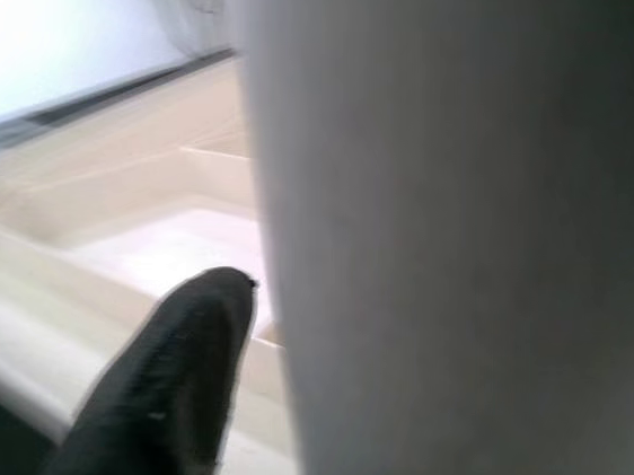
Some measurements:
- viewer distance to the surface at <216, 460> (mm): 82
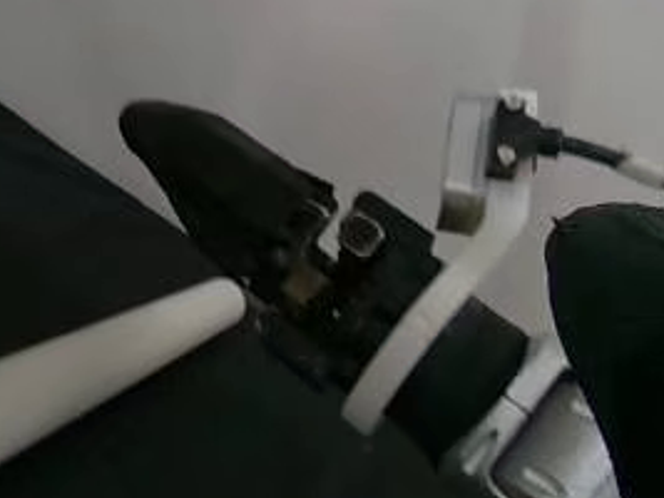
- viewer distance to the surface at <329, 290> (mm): 328
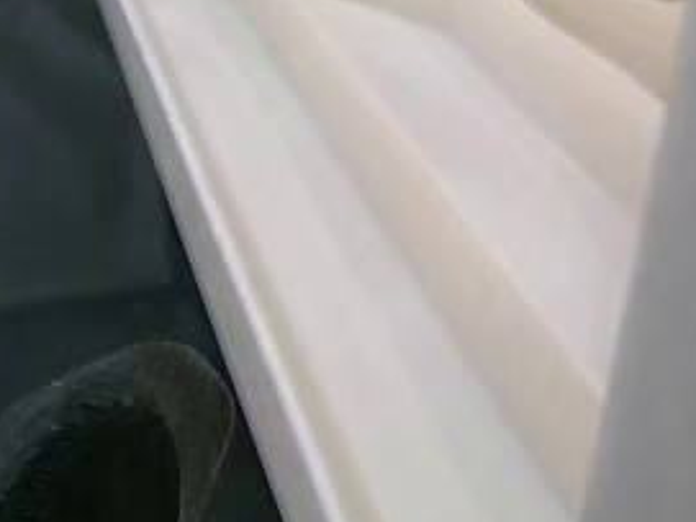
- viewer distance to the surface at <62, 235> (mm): 301
